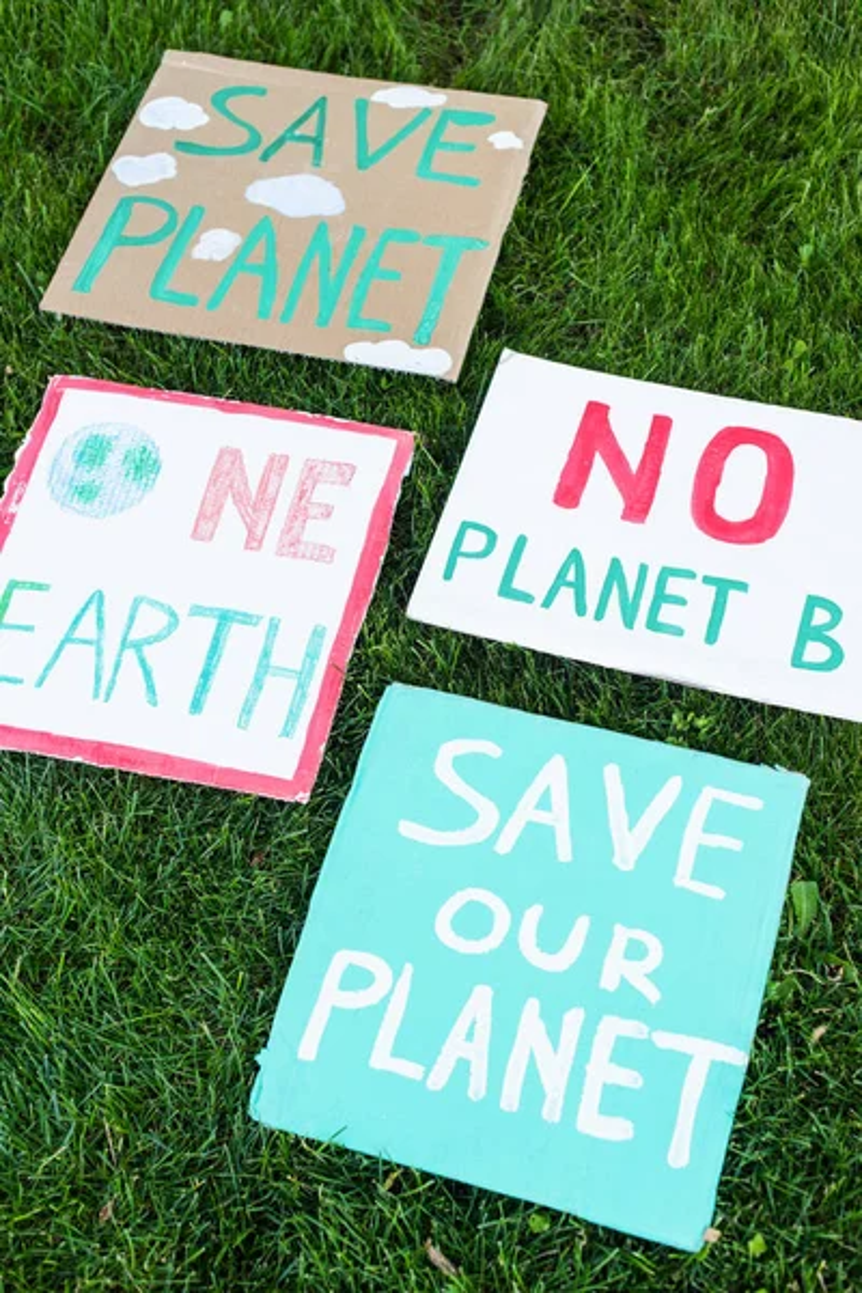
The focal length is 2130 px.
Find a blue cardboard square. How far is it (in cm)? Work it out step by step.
Location: (537, 962)
Opposite edges: (434, 1169), (645, 742)
Size in pixels = √((645 − 434)² + (1169 − 742)²) = 476 px
Actual size ≈ 44.6 cm
Distance from the camera = focal length × actual size ÷ size in pixels = 2130 × 44.6 ÷ 476 = 199.6 cm
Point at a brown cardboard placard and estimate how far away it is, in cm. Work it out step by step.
Location: (304, 212)
Opposite edges: (80, 225), (516, 199)
Size in pixels = √((516 − 80)² + (225 − 199)²) = 437 px
Actual size ≈ 50.4 cm
Distance from the camera = focal length × actual size ÷ size in pixels = 2130 × 50.4 ÷ 437 = 245.7 cm
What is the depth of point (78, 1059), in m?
1.985
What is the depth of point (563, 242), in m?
2.423
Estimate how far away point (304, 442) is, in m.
2.290
